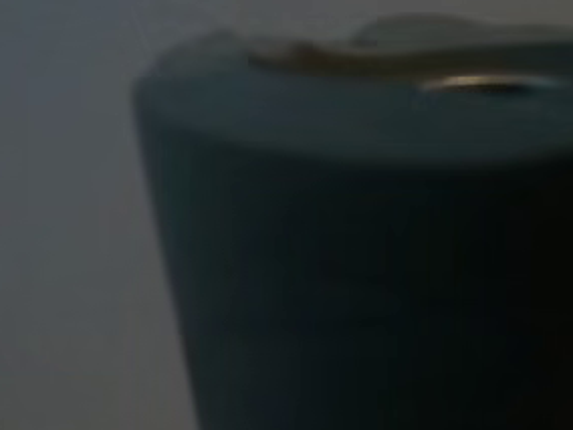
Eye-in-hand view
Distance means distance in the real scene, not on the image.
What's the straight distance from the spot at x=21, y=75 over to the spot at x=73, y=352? 11.1 centimeters
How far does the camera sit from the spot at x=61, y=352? 33.6 centimeters
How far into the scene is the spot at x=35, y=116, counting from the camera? 29.1 centimeters
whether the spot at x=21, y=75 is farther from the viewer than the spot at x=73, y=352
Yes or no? no
